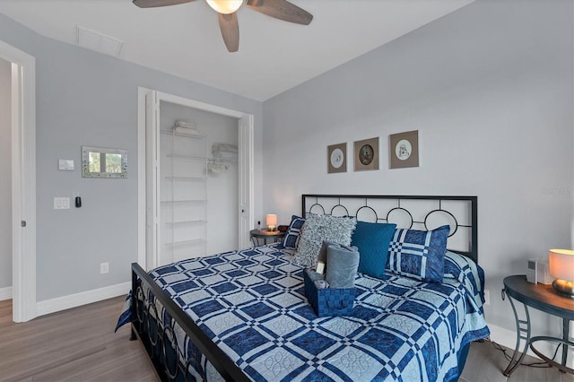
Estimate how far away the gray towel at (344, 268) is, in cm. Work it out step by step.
Endpoints: (342, 245), (342, 288)
Physical size ≈ 23.4 cm
Apparent size = 288 − 245 = 43 px
Focal length ≈ 260 px
Distance = focal length × physical size / apparent size = 260 × 23.4 / 43 = 141.5 cm
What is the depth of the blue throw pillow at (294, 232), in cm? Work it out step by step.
Endpoints: (297, 216), (288, 248)
Physical size ≈ 35.1 cm
Apparent size = √((297 − 288)² + (248 − 216)²) = 33 px
Distance = focal length × physical size / apparent size = 260 × 35.1 / 33 = 276.5 cm
